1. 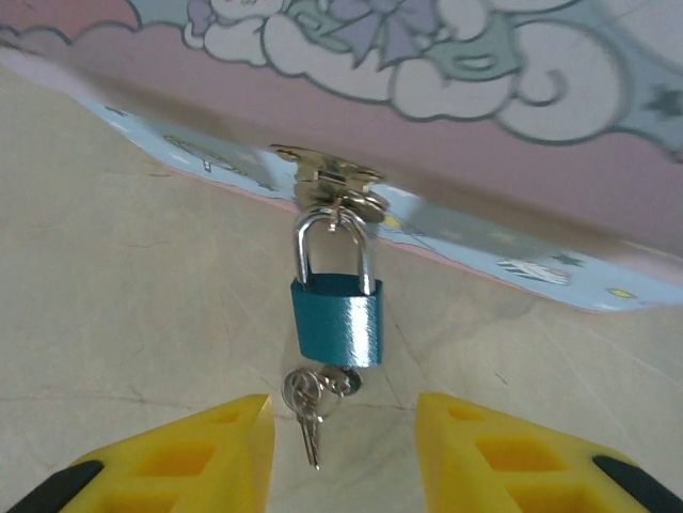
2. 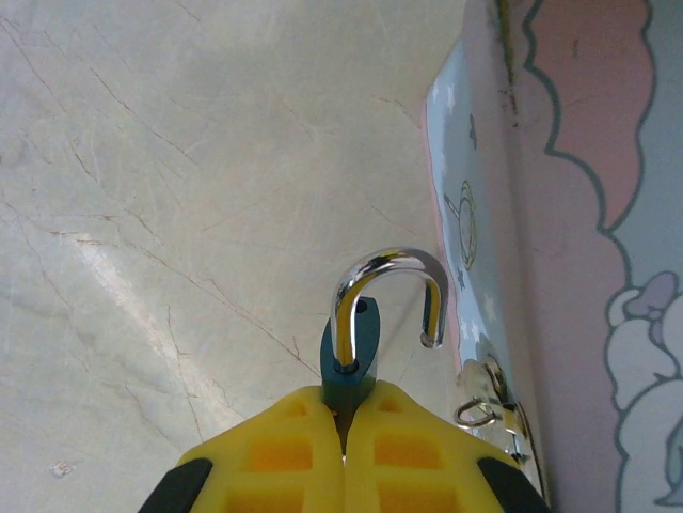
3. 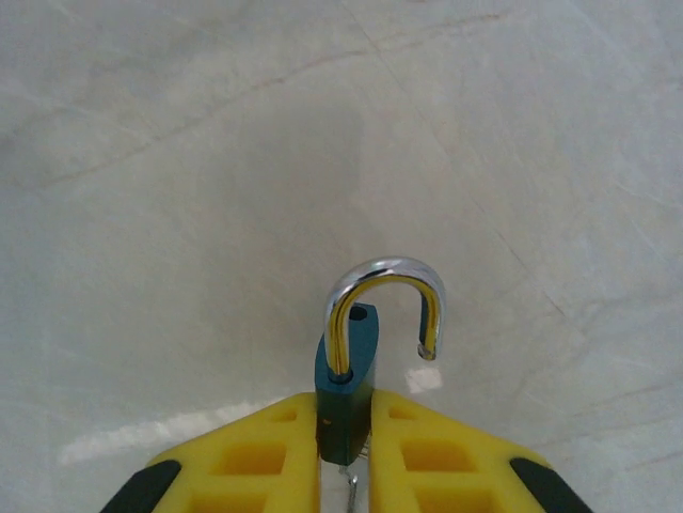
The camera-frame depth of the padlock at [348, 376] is 8 centimeters.
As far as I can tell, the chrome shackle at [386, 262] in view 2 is 8 centimeters from the camera.
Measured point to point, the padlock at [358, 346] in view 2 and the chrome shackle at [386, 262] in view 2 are 2 centimeters apart.
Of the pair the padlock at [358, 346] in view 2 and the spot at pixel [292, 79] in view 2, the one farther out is the spot at pixel [292, 79] in view 2.
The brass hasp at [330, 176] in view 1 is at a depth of 8 centimeters.
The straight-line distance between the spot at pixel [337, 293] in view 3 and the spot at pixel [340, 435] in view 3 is 3 centimeters.
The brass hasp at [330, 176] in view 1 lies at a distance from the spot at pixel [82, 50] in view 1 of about 5 centimeters.
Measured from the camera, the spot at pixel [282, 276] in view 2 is 13 centimeters away.
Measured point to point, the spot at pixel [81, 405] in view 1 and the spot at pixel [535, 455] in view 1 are 14 centimeters apart.
